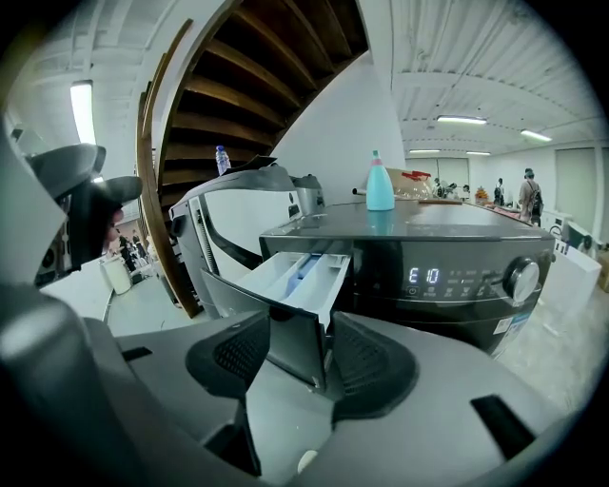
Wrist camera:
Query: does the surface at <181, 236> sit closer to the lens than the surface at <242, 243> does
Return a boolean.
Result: False
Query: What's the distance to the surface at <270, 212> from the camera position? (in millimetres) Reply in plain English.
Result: The camera is 563 mm from the surface at <270, 212>.
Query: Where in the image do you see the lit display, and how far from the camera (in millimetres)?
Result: <424, 277>, 159 mm
